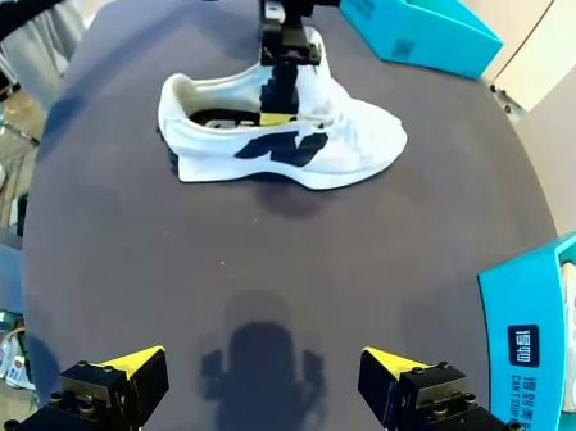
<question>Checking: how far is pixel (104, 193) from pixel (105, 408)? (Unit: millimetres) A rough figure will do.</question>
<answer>About 322 millimeters.</answer>
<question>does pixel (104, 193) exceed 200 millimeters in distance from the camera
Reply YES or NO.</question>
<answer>YES</answer>
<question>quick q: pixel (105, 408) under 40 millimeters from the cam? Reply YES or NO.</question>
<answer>NO</answer>
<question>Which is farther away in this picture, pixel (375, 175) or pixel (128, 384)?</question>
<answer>pixel (375, 175)</answer>
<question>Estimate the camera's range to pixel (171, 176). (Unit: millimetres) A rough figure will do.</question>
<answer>I'd estimate 312 millimeters.</answer>
